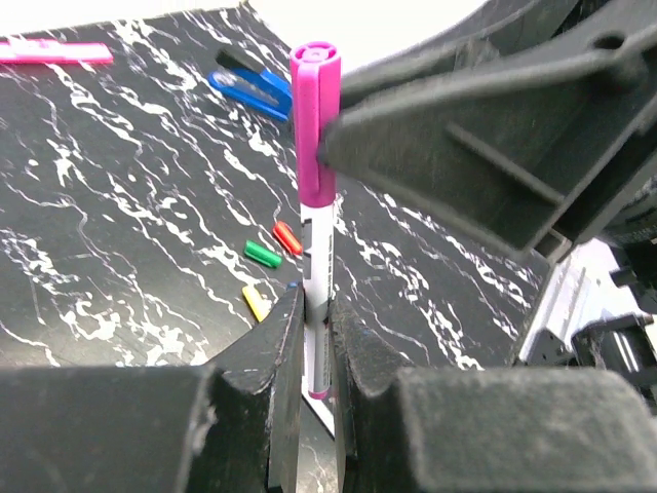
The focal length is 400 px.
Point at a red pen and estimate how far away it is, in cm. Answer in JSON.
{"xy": [283, 233], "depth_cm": 45.3}
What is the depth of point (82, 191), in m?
0.399
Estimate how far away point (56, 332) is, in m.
0.319
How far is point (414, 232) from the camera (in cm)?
55.3
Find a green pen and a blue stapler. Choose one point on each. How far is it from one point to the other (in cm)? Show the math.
Green pen: at (257, 252), depth ≈ 42.6 cm
Blue stapler: at (261, 89), depth ≈ 55.9 cm
Offset in the image plane ≈ 22.5 cm
Depth offset = 55.9 − 42.6 = 13.3 cm
Straight-line distance = √(offset in the image plane² + depth offset²) = √(22.5² + 13.3²) = 26.1 cm
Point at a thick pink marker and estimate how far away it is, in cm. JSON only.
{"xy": [315, 62], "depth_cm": 9.1}
